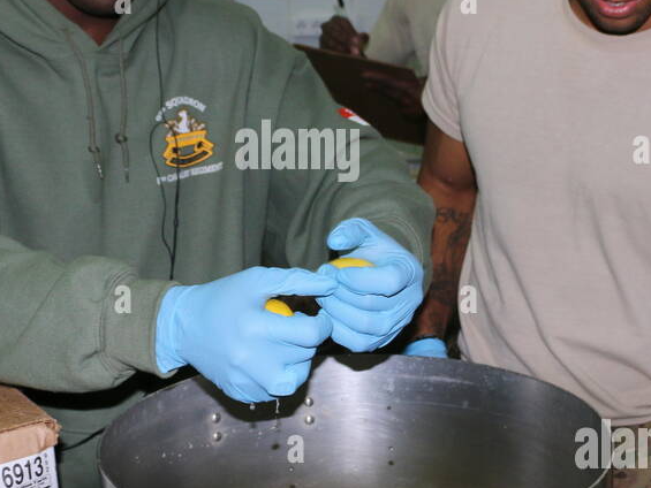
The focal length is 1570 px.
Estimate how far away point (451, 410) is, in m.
1.62
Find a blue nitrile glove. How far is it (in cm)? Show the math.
Pixel: (243, 332)
Opposite edges: (157, 336), (331, 326)
Size in pixels = sqrt((331 - 157)^2 + (336 - 326)^2) = 174 px
Real size: about 16.9 cm
Distance = focal length * real size / size in pixels = 1570 * 16.9 / 174 = 152.5 cm
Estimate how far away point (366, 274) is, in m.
1.66
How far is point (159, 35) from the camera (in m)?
2.12
